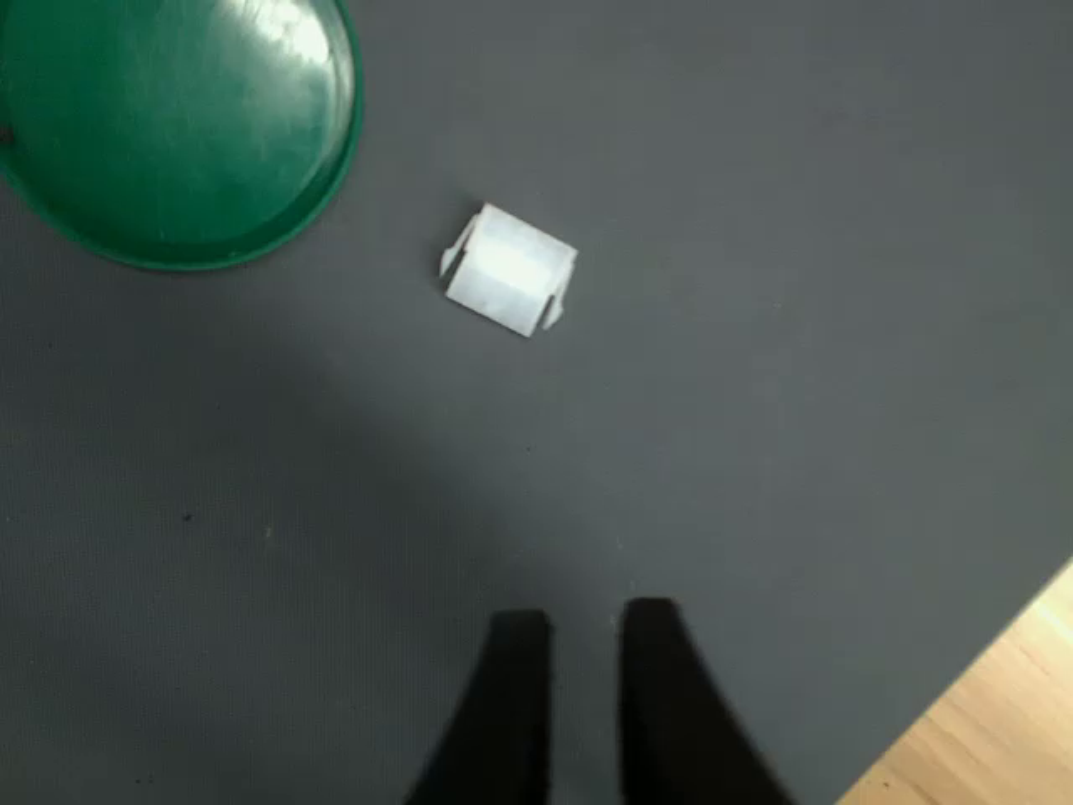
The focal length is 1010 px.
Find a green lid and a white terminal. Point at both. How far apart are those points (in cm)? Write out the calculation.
Green lid: at (180, 133), depth ≈ 24.0 cm
White terminal: at (515, 269), depth ≈ 24.4 cm
Offset across the image ≈ 8.4 cm
Depth offset = 24.4 − 24.0 = 0.4 cm
Distance = √(offset across the image² + depth offset²) = √(8.4² + 0.4²) = 8.4 cm
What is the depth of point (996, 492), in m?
0.275
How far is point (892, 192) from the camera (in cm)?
25.9
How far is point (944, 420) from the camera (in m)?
0.270
